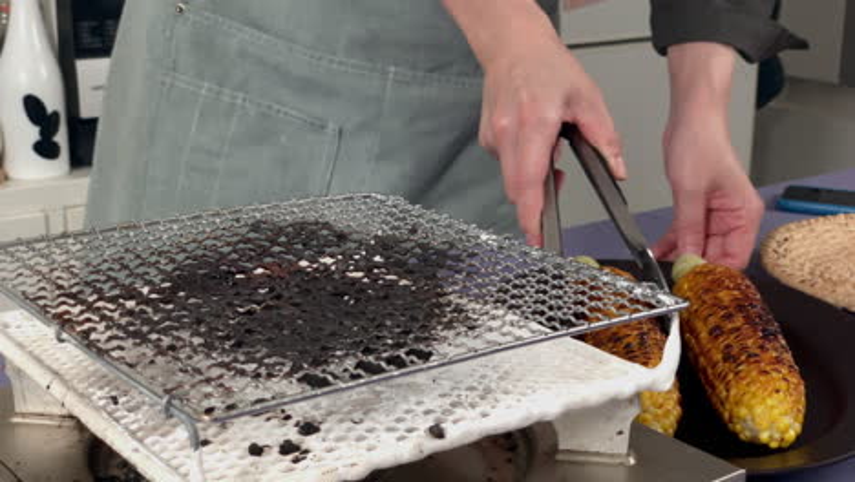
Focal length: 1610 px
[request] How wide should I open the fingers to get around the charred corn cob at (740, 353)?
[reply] Approximately 55 millimeters.
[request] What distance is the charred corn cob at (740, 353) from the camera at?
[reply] Roughly 960 millimeters.
